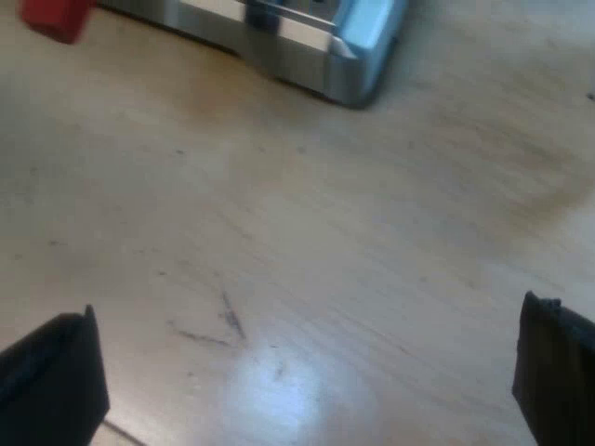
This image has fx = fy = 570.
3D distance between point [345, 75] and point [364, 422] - 8 in
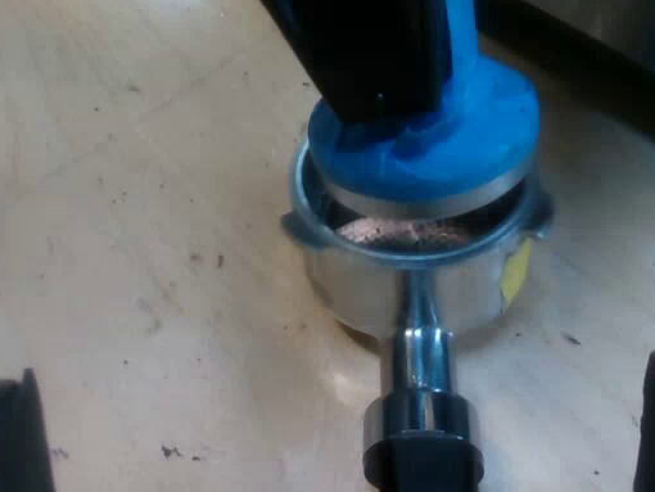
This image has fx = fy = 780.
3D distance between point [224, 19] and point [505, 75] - 6 in
